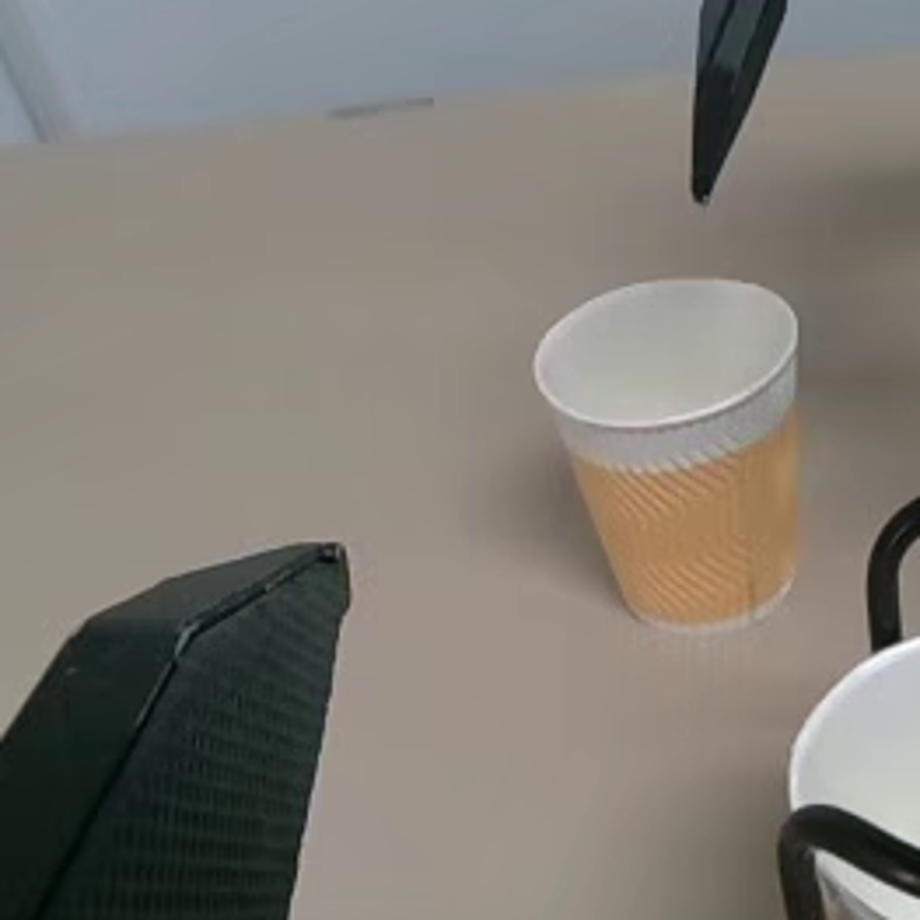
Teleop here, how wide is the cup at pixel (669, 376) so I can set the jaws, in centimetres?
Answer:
Around 5.8 cm across.
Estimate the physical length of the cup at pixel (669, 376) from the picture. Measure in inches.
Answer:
Probably 3.8 in.
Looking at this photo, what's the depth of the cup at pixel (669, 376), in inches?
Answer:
It's roughly 15.2 in from the lens.
